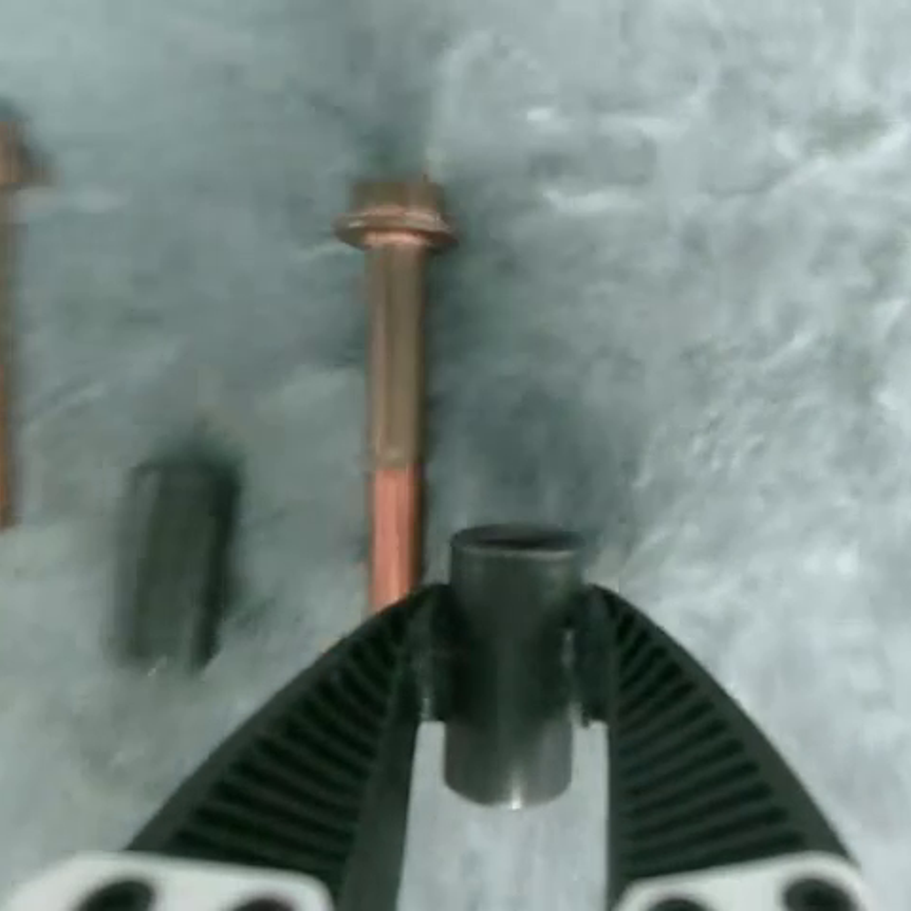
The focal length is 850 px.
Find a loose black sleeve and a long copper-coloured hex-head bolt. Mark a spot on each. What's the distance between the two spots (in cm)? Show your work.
Loose black sleeve: at (179, 560), depth ≈ 15.4 cm
Long copper-coloured hex-head bolt: at (393, 380), depth ≈ 15.1 cm
Offset across the image ≈ 5.0 cm
Depth offset = 15.4 − 15.1 = 0.3 cm
Distance = √(offset across the image² + depth offset²) = √(5.0² + 0.3²) = 5.0 cm
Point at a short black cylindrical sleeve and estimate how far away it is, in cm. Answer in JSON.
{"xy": [511, 655], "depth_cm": 11.3}
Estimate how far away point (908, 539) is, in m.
0.15
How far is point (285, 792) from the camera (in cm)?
8.4
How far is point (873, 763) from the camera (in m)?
0.15
